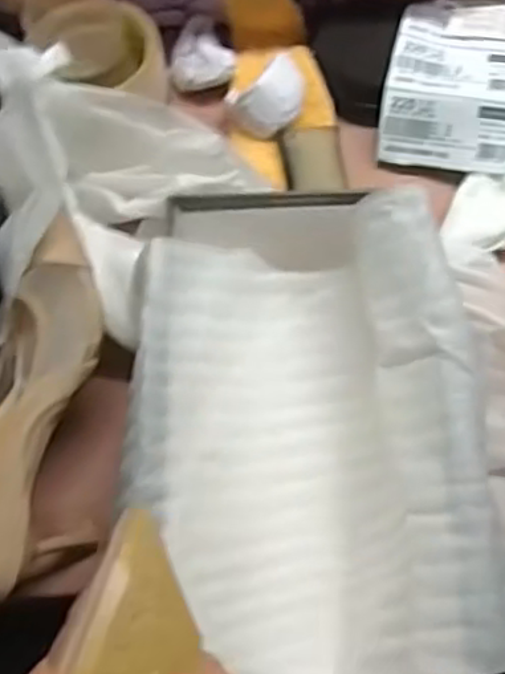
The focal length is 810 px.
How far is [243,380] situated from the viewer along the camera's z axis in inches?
19.74

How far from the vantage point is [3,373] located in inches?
20.56

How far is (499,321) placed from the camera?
1.626 feet

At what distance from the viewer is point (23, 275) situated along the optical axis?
48.6cm

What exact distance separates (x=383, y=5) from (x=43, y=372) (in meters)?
0.379

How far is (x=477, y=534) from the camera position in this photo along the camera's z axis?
1.351ft

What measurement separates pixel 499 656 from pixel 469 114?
1.191ft

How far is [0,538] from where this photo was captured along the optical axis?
0.452 meters

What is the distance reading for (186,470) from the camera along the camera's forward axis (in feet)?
1.443

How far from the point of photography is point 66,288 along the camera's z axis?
49.5cm

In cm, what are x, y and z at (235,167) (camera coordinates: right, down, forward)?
(-1.0, -11.3, 54.0)

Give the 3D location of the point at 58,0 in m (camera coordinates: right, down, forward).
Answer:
(-0.119, -0.212, 0.521)

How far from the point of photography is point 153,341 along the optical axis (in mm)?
449

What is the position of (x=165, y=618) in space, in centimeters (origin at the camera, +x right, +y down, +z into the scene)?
(-3.3, 11.0, 33.0)

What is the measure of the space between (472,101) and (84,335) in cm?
31.4
